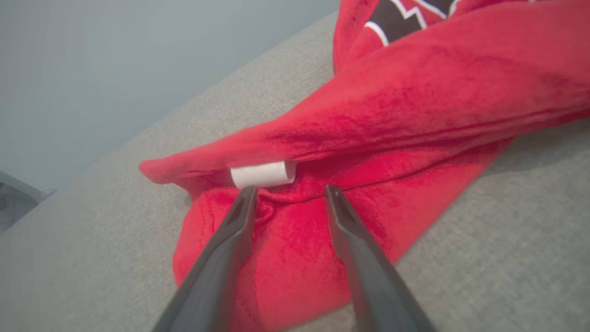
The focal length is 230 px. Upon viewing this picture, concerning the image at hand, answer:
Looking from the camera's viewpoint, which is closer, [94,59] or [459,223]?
[459,223]

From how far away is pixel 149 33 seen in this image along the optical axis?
41.8 centimetres

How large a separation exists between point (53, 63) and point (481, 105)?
1.914 feet

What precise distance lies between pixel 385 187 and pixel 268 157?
0.055 metres

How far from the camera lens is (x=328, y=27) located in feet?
0.894

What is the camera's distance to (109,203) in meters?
0.186

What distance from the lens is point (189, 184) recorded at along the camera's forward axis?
120 mm

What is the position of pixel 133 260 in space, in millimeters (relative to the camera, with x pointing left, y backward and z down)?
(99, -139, 61)

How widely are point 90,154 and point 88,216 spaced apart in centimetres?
41.0

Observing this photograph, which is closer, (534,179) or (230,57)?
(534,179)

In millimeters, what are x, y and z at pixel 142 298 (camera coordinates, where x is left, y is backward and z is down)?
(82, -121, 74)

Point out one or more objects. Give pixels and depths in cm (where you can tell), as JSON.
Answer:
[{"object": "small white tag", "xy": [262, 174], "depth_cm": 10.5}, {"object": "red cloth", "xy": [295, 249]}]

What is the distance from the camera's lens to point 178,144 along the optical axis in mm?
209

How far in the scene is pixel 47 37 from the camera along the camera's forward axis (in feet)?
1.143

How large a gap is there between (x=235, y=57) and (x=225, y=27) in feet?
0.206

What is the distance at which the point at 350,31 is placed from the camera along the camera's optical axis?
12.1cm

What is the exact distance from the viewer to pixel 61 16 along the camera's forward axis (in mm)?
343

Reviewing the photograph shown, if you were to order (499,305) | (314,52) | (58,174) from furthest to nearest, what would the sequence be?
(58,174) > (314,52) > (499,305)
